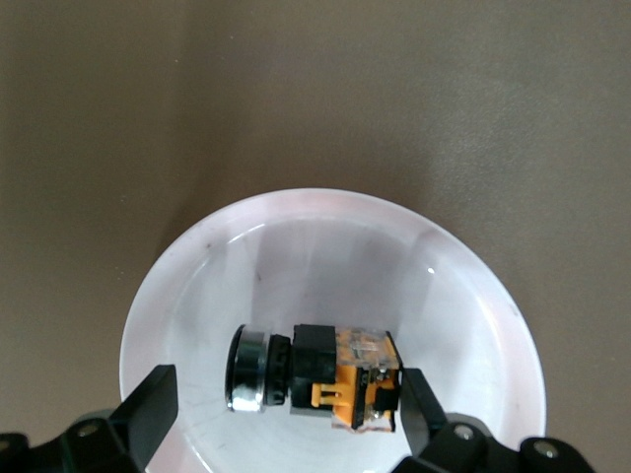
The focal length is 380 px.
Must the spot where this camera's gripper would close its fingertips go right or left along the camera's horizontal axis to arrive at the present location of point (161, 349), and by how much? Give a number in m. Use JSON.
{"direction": "left", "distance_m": 0.067}

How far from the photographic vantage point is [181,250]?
172 mm

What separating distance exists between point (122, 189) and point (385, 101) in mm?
134

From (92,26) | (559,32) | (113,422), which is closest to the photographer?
(113,422)

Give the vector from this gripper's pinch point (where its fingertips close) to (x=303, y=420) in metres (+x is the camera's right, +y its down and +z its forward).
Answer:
(0.004, 0.029, 0.021)

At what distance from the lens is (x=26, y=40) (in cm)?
18.7

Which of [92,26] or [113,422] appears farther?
[92,26]

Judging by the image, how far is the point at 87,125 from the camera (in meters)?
0.19

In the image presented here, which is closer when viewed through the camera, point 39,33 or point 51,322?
point 39,33

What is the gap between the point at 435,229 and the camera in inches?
5.94

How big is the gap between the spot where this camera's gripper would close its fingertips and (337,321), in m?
0.03

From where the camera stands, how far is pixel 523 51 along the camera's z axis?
0.15 metres

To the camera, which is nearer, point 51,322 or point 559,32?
point 559,32

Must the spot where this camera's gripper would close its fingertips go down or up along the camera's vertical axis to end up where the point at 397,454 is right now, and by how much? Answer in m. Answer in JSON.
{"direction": "down", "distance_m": 0.042}

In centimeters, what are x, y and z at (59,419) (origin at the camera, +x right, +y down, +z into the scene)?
(-14.7, 10.4, 21.6)

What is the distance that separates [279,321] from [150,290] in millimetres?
61

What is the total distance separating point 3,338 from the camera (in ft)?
0.71

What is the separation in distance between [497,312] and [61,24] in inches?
9.41

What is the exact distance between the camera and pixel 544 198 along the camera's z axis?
156mm

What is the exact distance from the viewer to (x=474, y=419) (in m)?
0.15

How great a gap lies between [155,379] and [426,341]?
112 millimetres

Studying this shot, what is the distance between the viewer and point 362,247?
169 millimetres

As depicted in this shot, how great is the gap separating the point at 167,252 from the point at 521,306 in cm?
15.6

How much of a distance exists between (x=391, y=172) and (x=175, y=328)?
128mm

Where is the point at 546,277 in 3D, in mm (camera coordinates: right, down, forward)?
(96, 17, 160)

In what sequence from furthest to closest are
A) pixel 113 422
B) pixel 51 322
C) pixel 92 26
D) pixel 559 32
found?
pixel 51 322 → pixel 92 26 → pixel 559 32 → pixel 113 422

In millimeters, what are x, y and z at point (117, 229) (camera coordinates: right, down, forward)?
(-102, -5, 193)
